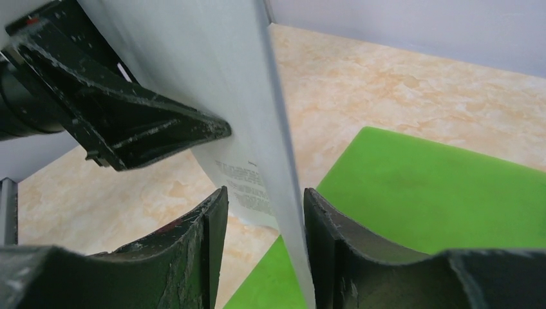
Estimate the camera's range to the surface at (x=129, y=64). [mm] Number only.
207

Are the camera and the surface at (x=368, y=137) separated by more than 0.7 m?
no

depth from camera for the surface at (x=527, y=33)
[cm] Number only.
36.6

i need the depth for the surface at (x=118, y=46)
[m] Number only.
0.198

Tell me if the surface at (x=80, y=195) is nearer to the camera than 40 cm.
no

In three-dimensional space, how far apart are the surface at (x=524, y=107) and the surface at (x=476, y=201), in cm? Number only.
16.6

